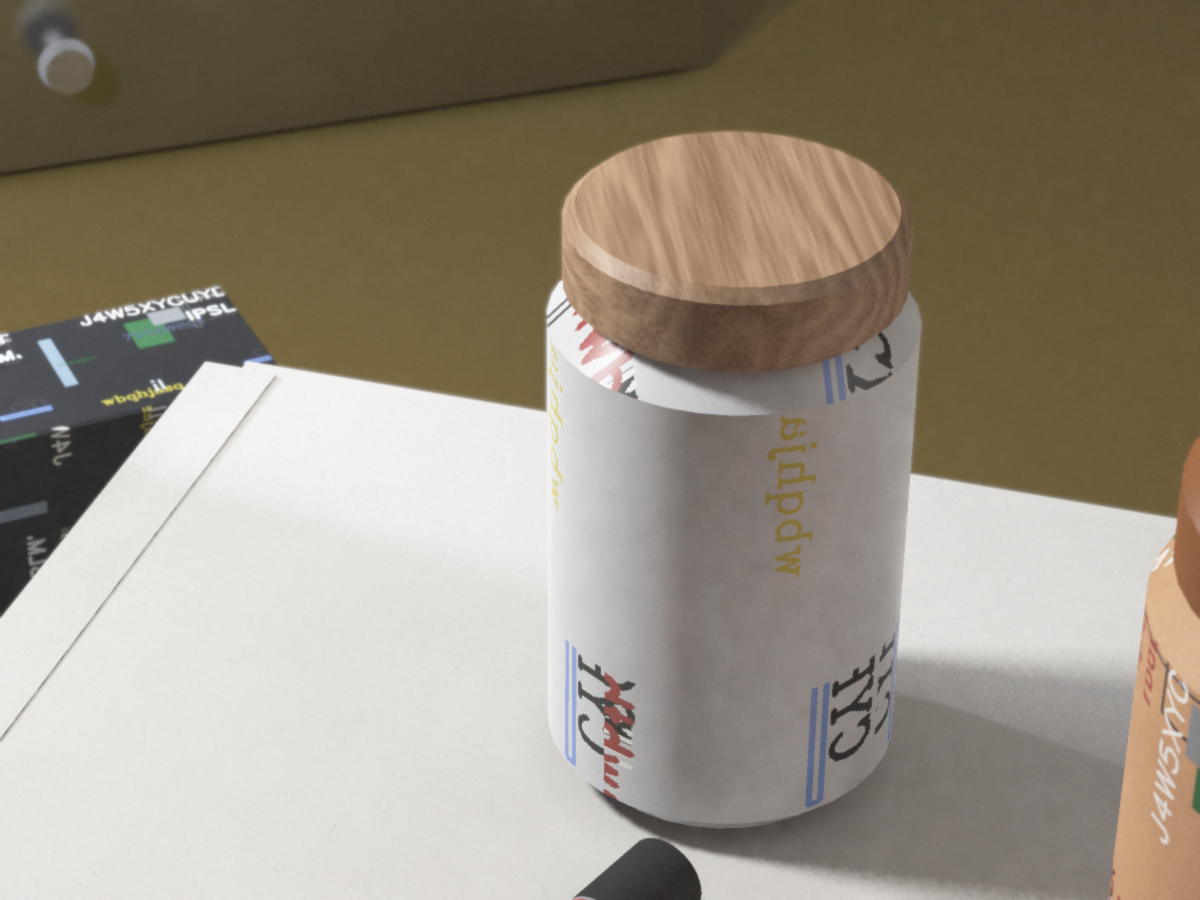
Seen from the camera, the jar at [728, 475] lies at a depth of 19.0 inches.
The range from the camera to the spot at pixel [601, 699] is 20.3 inches.
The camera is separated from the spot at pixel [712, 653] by 19.7 inches.
